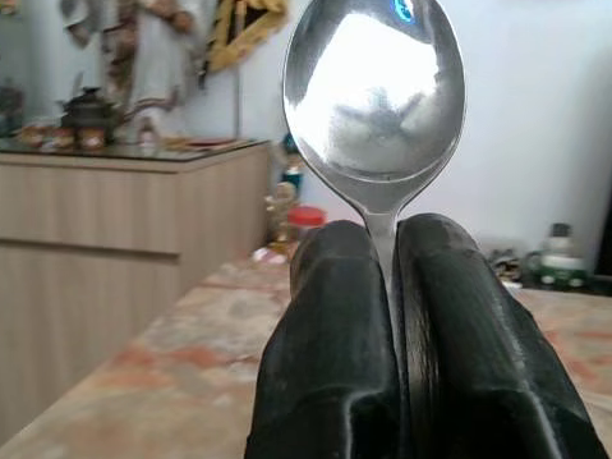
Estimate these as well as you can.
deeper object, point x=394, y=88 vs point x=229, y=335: point x=229, y=335
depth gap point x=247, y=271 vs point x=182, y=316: 17.2 cm
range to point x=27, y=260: 98.7 cm
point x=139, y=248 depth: 93.4 cm
